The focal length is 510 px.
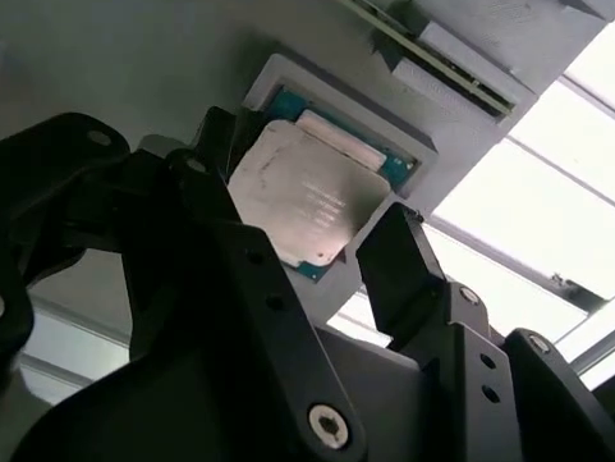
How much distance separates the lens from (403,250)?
13.9 cm

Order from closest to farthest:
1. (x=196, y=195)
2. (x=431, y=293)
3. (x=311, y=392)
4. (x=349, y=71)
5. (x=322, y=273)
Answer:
(x=311, y=392) → (x=196, y=195) → (x=431, y=293) → (x=349, y=71) → (x=322, y=273)

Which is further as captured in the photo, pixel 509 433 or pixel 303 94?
pixel 303 94

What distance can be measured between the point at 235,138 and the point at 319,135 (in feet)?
0.088

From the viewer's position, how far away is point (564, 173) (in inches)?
6.89

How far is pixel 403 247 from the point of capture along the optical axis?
0.140 m

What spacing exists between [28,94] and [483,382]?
146 millimetres

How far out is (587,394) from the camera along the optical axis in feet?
0.351

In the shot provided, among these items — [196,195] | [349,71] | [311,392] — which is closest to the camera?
[311,392]

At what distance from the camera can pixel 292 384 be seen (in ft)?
0.222

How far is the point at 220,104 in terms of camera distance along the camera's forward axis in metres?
0.151

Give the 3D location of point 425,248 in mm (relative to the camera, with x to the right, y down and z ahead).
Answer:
(31, 5, 138)

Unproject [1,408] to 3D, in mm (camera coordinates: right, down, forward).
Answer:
(-37, 22, 60)

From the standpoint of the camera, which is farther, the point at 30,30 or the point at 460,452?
the point at 30,30

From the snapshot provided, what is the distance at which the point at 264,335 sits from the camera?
73 mm

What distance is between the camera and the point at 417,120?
0.154 meters

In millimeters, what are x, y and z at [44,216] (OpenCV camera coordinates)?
(-46, -2, 86)

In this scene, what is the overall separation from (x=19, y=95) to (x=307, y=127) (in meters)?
0.090

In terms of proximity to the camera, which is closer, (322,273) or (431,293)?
(431,293)

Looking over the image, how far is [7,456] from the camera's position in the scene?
0.056m

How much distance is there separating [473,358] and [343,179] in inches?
2.75
